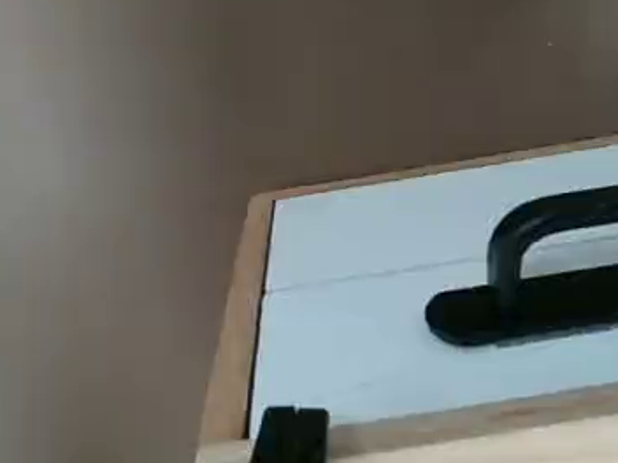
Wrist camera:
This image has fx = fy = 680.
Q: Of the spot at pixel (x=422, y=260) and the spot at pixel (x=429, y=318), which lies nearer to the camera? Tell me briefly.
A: The spot at pixel (x=429, y=318), it seems.
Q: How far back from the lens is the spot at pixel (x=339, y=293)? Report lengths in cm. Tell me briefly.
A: Around 23.8 cm.
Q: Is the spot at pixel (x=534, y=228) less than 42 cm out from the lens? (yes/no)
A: Yes.
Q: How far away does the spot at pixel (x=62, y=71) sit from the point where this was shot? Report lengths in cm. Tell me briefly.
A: Its depth is about 32.5 cm.
